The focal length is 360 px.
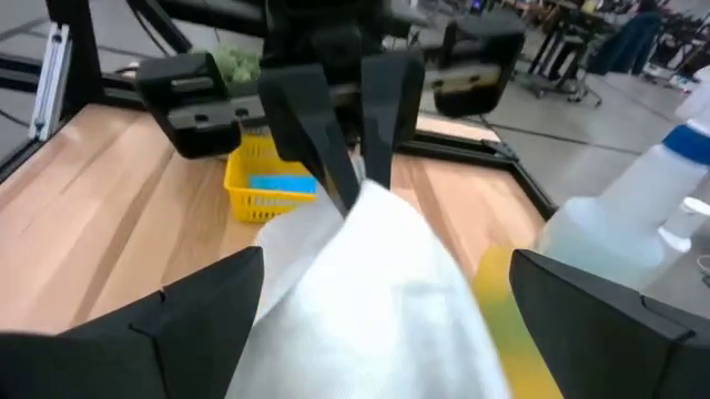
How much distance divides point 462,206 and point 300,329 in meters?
0.498

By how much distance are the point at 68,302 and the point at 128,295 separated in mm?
43

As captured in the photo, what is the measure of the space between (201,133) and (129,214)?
0.258 meters

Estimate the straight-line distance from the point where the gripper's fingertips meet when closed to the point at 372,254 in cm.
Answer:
1.3

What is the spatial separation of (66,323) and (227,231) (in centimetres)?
16.3

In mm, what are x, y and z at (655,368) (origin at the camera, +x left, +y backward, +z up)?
(-52, -62, -29)

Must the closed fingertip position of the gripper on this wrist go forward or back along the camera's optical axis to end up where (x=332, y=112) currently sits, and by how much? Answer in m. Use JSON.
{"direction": "forward", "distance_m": 0.047}

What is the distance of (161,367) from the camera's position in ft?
0.199

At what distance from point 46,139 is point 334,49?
0.463 metres

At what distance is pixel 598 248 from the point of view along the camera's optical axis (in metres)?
0.292

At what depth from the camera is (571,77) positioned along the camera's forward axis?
447.5 cm

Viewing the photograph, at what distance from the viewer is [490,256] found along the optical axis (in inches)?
15.41

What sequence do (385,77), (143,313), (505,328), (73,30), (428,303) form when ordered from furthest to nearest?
(73,30), (505,328), (385,77), (428,303), (143,313)

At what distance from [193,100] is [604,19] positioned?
193.98 inches

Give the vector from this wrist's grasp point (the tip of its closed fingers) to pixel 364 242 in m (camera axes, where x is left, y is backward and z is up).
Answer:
(0.008, -0.014, 0.005)

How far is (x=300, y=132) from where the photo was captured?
0.166 meters

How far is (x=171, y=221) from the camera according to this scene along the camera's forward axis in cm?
39.9

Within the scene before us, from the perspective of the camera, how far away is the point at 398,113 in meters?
0.177

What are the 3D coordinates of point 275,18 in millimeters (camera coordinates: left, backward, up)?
(41, -182, 93)

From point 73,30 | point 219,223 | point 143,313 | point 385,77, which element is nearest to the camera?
point 143,313

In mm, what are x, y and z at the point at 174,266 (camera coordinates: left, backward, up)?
(179, -356, -64)

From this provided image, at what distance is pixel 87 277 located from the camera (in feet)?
1.063

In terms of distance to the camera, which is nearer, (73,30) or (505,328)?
(505,328)

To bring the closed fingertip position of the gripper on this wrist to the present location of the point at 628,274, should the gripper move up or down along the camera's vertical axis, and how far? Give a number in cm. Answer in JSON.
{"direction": "down", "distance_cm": 4.0}

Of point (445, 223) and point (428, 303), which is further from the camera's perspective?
point (445, 223)

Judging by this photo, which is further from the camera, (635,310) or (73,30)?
(73,30)

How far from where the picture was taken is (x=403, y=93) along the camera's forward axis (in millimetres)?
167
